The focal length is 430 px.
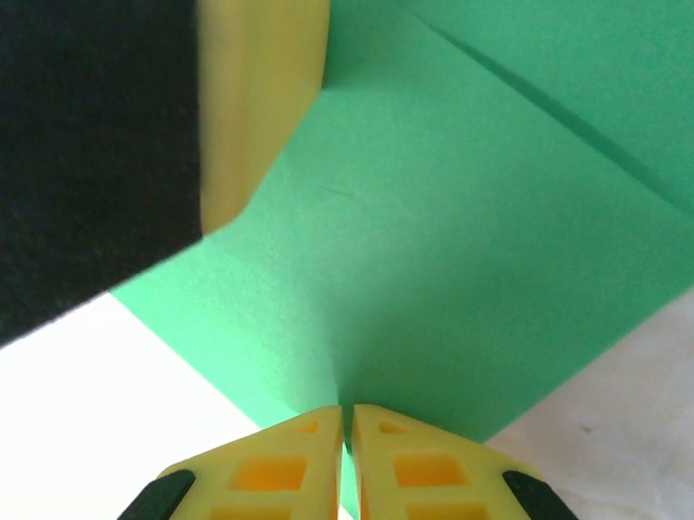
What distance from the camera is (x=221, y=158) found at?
0.043 metres

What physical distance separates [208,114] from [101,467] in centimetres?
15.0

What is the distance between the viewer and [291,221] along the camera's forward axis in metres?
0.082

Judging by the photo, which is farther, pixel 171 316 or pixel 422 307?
pixel 171 316

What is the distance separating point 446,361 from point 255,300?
42 mm

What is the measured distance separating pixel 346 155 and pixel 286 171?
0.012 metres

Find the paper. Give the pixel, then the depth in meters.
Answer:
(455, 238), 0.071 meters

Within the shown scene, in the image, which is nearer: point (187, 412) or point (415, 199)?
point (415, 199)

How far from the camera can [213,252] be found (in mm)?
93

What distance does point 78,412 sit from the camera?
0.450 ft

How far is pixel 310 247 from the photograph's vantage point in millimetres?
83

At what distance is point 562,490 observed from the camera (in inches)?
3.11

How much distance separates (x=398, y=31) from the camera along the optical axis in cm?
6.4

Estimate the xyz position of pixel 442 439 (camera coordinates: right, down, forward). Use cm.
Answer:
(1.6, 3.0, 7.3)

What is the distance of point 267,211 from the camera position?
0.274 ft

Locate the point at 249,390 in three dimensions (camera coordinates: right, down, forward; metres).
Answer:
(-0.024, 0.030, 0.103)

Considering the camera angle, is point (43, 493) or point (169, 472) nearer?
point (169, 472)
